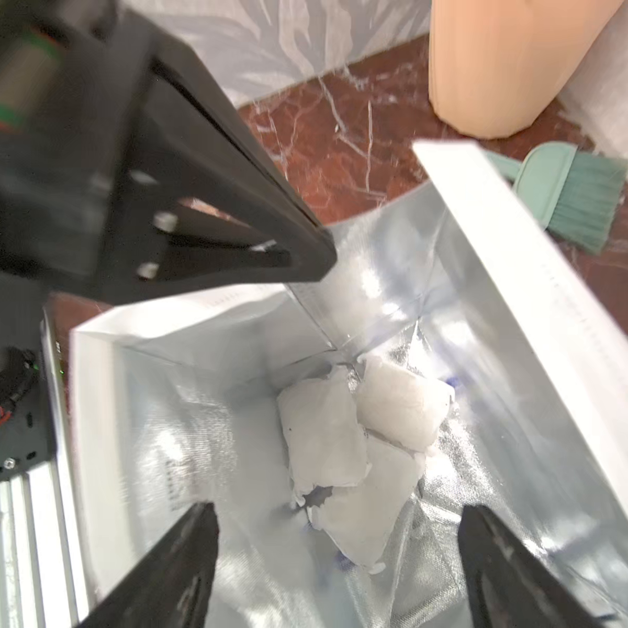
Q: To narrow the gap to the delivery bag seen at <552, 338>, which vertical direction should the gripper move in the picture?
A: up
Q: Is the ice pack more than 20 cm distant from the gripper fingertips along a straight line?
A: yes
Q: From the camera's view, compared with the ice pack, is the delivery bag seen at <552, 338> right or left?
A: right
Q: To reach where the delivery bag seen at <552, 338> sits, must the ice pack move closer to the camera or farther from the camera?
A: closer
